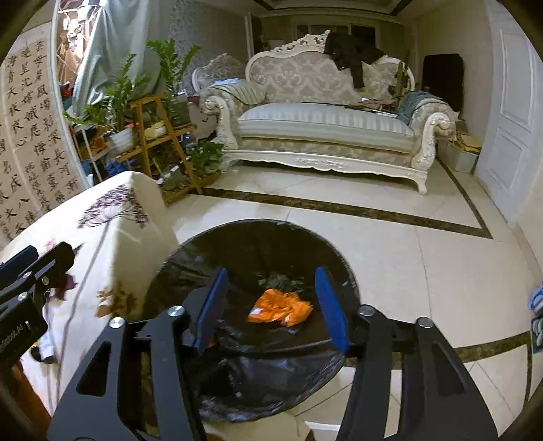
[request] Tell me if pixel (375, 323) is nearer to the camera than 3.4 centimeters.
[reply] No.
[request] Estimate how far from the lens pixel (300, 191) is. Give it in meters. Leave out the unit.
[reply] 1.386
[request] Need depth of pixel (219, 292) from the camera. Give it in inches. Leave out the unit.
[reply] 3.9
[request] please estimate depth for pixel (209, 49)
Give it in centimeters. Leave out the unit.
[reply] 254.6
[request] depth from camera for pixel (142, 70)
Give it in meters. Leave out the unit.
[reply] 0.992
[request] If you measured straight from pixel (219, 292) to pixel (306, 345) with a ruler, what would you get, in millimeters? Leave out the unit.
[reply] 161
